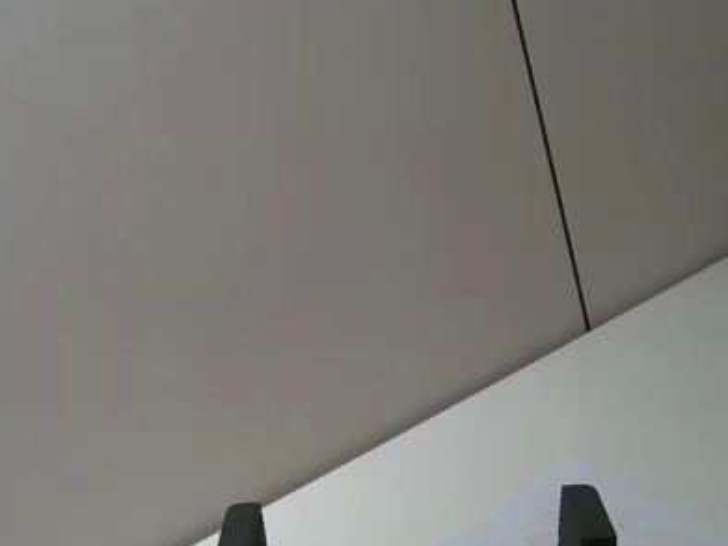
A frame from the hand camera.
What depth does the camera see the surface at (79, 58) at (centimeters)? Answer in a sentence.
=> The surface at (79, 58) lies at roughly 41.3 centimeters from the camera.
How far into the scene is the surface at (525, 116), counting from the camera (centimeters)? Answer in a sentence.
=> Looking through the camera, the surface at (525, 116) is about 55.9 centimeters away.
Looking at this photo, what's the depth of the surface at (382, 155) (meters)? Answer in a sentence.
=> The depth of the surface at (382, 155) is 0.508 meters.
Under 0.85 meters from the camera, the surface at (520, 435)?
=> Yes.
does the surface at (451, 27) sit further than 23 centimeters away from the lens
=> Yes.
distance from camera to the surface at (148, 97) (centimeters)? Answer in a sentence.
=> From the viewpoint of this photo, the surface at (148, 97) is 43.3 centimeters away.
